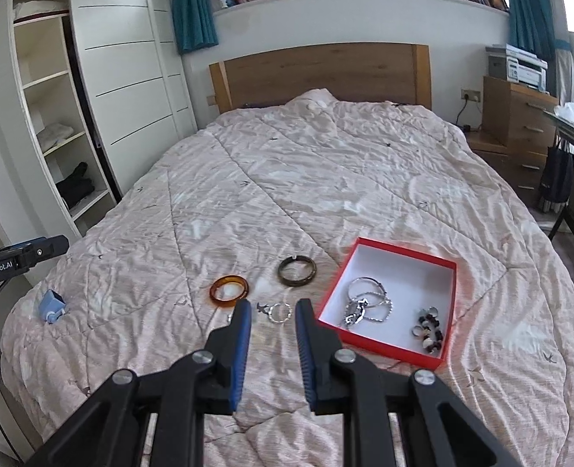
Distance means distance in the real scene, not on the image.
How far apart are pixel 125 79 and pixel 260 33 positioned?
0.981 m

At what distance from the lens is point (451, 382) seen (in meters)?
0.277

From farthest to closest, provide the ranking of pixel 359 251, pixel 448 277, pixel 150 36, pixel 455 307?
pixel 150 36
pixel 359 251
pixel 448 277
pixel 455 307

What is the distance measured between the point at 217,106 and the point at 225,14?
77.6 cm

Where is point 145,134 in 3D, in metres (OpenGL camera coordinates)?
(-0.883, 0.633, -1.419)

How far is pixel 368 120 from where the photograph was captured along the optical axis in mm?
1185

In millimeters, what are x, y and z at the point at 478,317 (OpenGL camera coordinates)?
(323, -137, -343)

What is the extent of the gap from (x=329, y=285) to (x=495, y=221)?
466mm

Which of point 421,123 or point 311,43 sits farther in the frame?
point 311,43

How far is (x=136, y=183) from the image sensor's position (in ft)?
3.491

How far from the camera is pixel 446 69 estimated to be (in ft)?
4.363

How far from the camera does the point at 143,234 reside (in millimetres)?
712

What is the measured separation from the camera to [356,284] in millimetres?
459

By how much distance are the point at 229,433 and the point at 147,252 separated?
1.654 feet

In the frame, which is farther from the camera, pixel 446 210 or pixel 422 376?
pixel 446 210

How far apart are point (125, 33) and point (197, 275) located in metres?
1.624

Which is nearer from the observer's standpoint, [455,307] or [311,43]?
[455,307]

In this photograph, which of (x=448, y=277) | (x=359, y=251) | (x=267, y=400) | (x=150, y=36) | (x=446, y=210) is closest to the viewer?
(x=267, y=400)

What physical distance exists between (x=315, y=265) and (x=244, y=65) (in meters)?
1.730

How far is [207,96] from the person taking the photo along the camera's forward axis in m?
1.868

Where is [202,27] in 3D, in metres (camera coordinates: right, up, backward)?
(-0.591, 1.508, -1.422)

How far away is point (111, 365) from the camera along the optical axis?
1.191 ft

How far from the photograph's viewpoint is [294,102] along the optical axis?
1.359 metres
